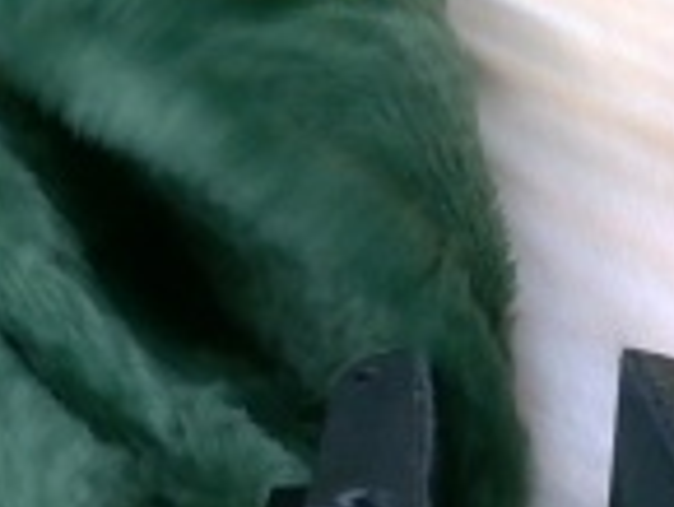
Comparing the spot at pixel (x=606, y=72) and the spot at pixel (x=39, y=267), the more distant object is the spot at pixel (x=606, y=72).
The depth of the spot at pixel (x=146, y=323) is 10.6 cm.
In this image, the depth of the spot at pixel (x=434, y=127) is roughly 11.2 cm.
The camera sees the spot at pixel (x=30, y=25) at a depth of 11.7 cm.
The spot at pixel (x=25, y=25) appears at a camera distance of 11.8 cm.
Going straight from the spot at pixel (x=434, y=127) to the spot at pixel (x=606, y=72) covers 6.1 cm.
The estimated depth of the spot at pixel (x=364, y=281) from the camera is 9.8 cm.
In the real scene, the spot at pixel (x=146, y=323) and the spot at pixel (x=25, y=25) are separated by 3.7 cm, point to point.
